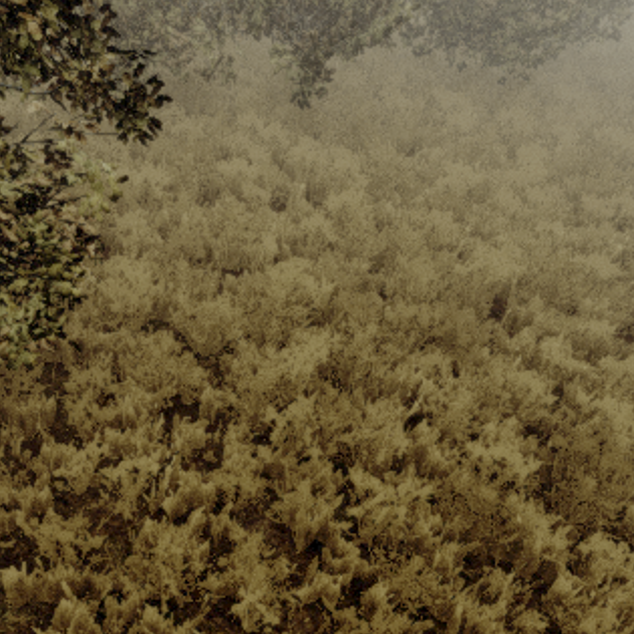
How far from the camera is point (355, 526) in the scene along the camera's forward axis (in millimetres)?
4827

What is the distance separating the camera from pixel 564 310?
8.41 meters

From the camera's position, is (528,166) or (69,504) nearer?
(69,504)

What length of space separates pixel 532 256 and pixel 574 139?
5935 mm

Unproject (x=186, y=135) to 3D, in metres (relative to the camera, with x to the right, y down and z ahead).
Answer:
(-2.04, -2.65, 10.11)

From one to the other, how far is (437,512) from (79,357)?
3.36 metres

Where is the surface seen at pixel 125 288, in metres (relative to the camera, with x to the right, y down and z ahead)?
(-1.78, -0.25, 5.88)

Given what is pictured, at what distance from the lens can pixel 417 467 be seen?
18.0 feet

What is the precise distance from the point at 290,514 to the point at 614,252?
6.86m

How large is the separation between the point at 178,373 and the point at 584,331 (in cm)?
468

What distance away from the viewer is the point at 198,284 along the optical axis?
6841 mm

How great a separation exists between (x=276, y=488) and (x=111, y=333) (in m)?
2.18

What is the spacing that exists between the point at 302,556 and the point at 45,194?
315cm

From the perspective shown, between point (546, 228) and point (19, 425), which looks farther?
point (546, 228)

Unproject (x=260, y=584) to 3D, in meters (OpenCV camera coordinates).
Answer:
(-0.35, 1.67, 3.80)

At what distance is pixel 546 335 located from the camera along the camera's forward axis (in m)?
7.76

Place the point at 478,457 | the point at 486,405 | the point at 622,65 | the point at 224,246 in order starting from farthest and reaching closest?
the point at 622,65 > the point at 224,246 > the point at 486,405 > the point at 478,457

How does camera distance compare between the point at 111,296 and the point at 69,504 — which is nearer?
the point at 69,504

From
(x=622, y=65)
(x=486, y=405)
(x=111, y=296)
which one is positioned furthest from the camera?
(x=622, y=65)

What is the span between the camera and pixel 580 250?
9.98 m

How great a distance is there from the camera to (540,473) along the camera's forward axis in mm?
5824

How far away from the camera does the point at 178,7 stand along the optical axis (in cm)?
1039

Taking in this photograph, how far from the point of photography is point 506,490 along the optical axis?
537 cm
